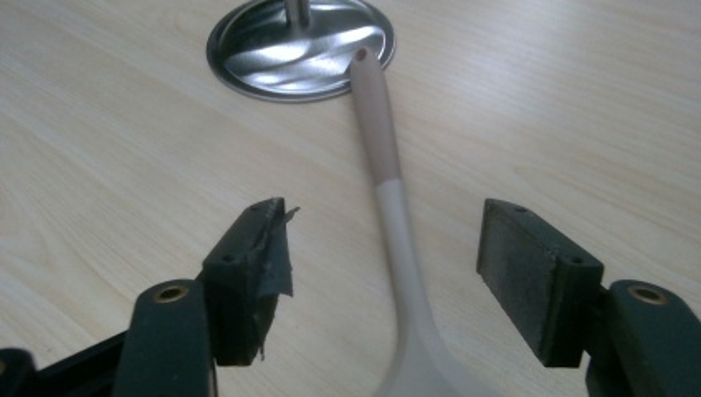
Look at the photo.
the spot at pixel [576, 62] camera distance: 26.9 cm
more distant: the tabletop at [106, 149] or the pale utensil at [394, 248]: the tabletop
distance camera to the spot at pixel [128, 118]: 24.1 cm
